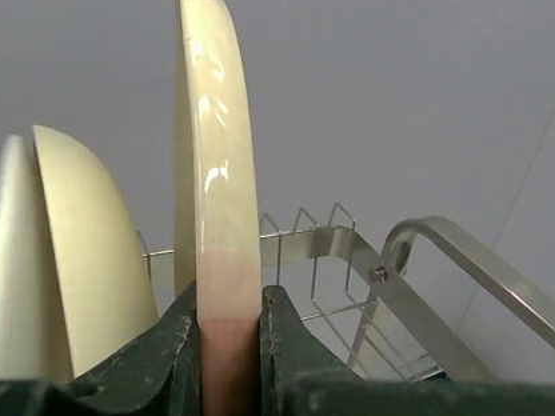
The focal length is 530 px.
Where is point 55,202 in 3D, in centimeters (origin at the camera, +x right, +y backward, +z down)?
(-6.6, -15.2, -0.2)

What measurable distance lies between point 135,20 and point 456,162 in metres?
0.405

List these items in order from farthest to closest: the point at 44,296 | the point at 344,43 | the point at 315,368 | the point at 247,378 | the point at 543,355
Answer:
the point at 543,355
the point at 344,43
the point at 44,296
the point at 247,378
the point at 315,368

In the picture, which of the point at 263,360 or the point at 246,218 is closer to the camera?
the point at 263,360

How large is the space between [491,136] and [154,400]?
637 mm

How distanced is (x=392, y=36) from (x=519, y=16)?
0.530 feet

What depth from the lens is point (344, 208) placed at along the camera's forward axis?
0.560 meters

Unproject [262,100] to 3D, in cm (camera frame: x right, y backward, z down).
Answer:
(-1.4, -46.1, -9.3)

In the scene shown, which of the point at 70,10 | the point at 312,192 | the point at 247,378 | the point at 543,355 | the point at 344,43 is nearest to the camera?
the point at 247,378

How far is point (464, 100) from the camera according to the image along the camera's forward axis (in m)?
0.581

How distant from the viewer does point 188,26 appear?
0.416ft

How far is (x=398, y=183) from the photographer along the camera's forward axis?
0.591 meters

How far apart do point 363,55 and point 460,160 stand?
0.211 metres

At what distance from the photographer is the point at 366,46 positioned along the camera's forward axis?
48.7cm

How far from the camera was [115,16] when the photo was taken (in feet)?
1.228

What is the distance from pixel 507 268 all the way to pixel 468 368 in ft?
0.207

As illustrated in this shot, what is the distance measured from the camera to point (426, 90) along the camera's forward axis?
0.548m

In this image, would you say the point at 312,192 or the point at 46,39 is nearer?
the point at 46,39

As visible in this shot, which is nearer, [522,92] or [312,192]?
[312,192]

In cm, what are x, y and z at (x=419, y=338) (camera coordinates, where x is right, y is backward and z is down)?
(9.3, -34.3, 8.6)

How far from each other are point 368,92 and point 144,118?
219 mm

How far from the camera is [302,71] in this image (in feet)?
1.532

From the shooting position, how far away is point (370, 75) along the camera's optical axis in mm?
505
